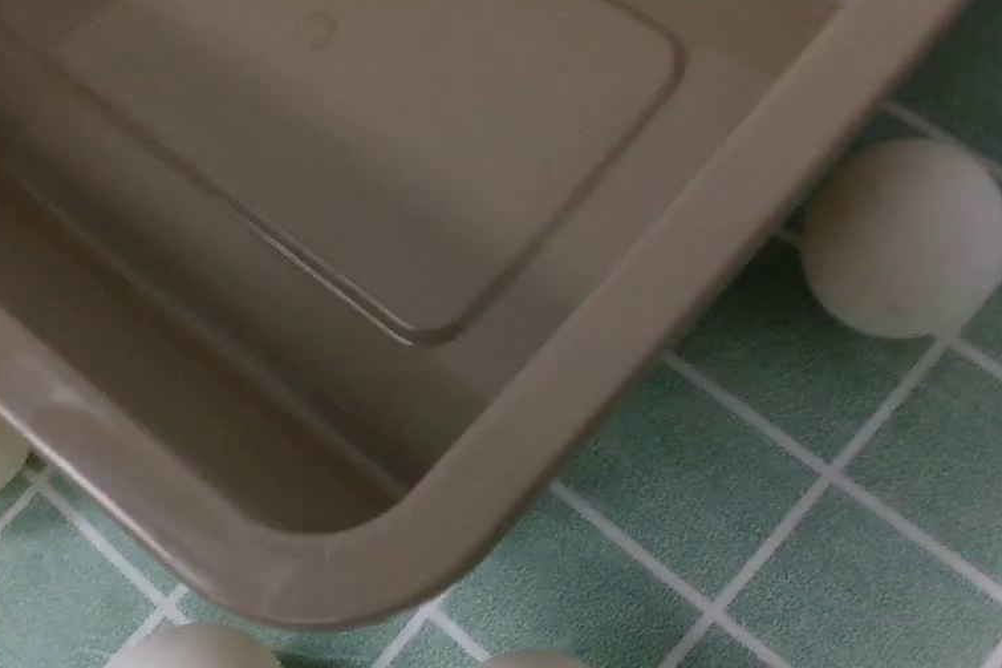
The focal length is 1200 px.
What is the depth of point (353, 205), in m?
0.290
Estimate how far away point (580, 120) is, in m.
0.286
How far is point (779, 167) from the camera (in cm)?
17.9
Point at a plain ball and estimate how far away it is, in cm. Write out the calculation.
Location: (908, 222)
Edges: (905, 140), (905, 336)
Apparent size = 336 - 140 = 196 px
Real size ≈ 3.9 cm
Distance = focal length * real size / apparent size = 1200 * 3.9 / 196 = 23.9 cm
